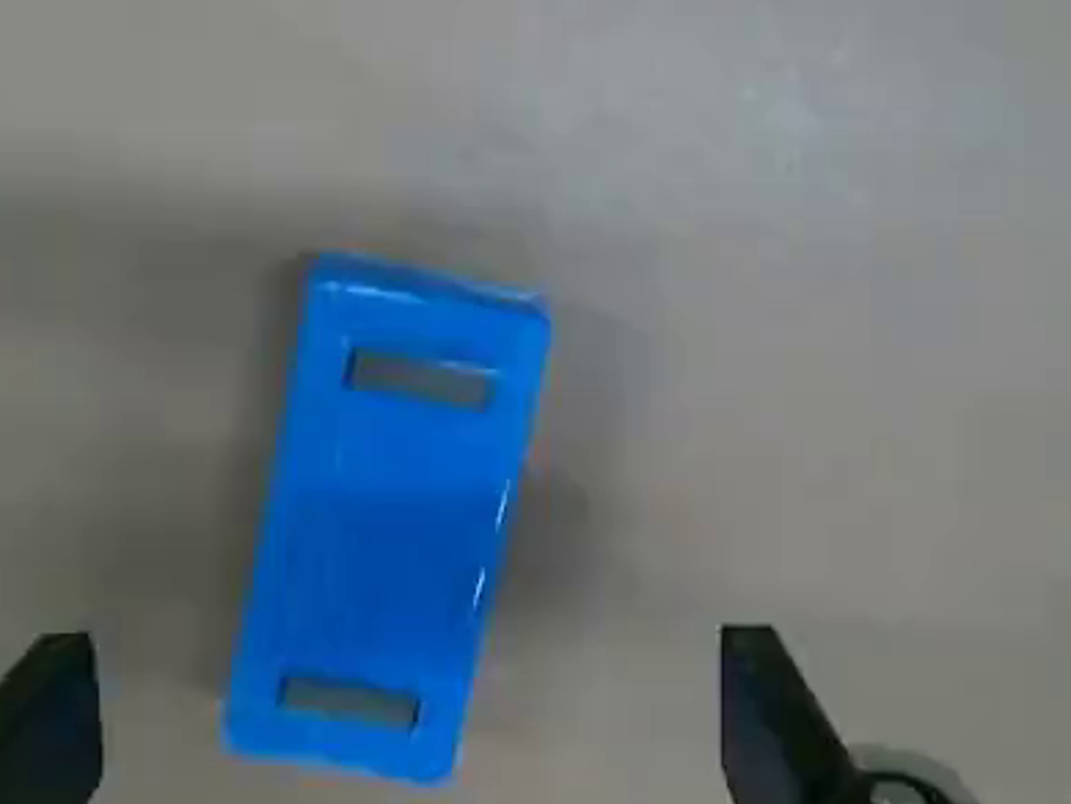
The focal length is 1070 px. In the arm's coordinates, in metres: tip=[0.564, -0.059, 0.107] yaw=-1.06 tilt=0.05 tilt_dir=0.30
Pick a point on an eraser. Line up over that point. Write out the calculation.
Eraser: pixel (389, 521)
Where the gripper would land: (434, 502)
Offset right in the picture ≈ -0.009 m
Offset up in the picture ≈ -0.004 m
Picture right, in the arm's axes = (cos(yaw), sin(yaw)) = (cos(-1.06), sin(-1.06)) = (0.489, -0.872)
Picture up, in the arm's axes = (-sin(yaw), cos(yaw)) = (0.872, 0.489)
Move = offset right × picture right + offset up × picture up = -0.009 × (0.489, -0.872) + (-0.004) × (0.872, 0.489) = (-0.008, 0.006) m
Goal = tip + move = (0.564, -0.059) + (-0.008, 0.006) = (0.556, -0.053) m
Distance to move = √((-0.008)² + 0.006²) = 0.010 m
Lined up before the move (within 0.02 m)? 0.010 < 0.02, so yes
